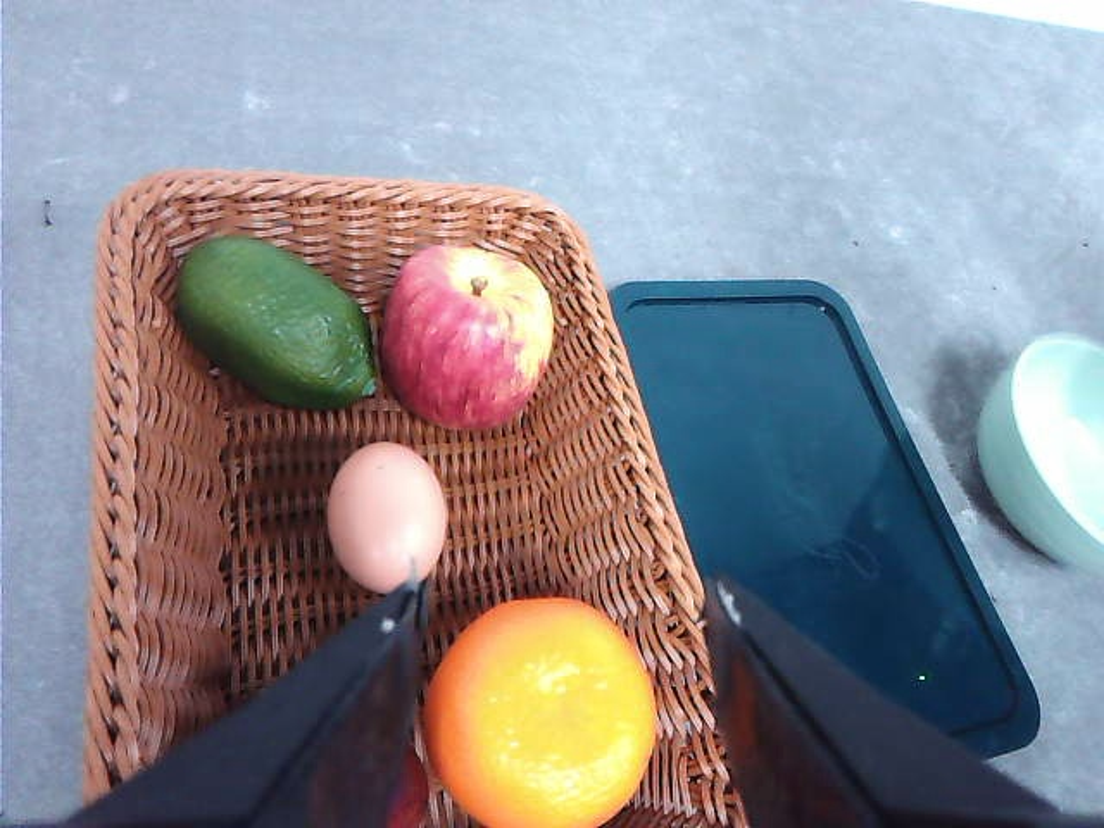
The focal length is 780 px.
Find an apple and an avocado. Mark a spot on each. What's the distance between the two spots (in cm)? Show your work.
Apple: pixel (466, 333), depth ≈ 29.9 cm
Avocado: pixel (275, 323), depth ≈ 29.7 cm
Difference across the image ≈ 7.2 cm
Depth difference = 29.9 - 29.7 = 0.2 cm
Straight-line distance = √(difference across the image² + depth difference²) = √(7.2² + 0.2²) = 7.2 cm
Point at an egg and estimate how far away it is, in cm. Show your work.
Position in the image: (385, 514)
Opposite edges: (330, 537), (443, 492)
Span in the image = √((443 - 330)² + (537 - 492)²) = 122 px
Physical span ≈ 4.3 cm
Depth = focal length · physical span / span in the image = 780 · 4.3 / 122 = 27.5 cm
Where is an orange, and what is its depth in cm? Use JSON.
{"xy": [540, 711], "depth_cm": 24.6}
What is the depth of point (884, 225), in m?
0.55
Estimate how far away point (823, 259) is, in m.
0.51
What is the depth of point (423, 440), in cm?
34.9
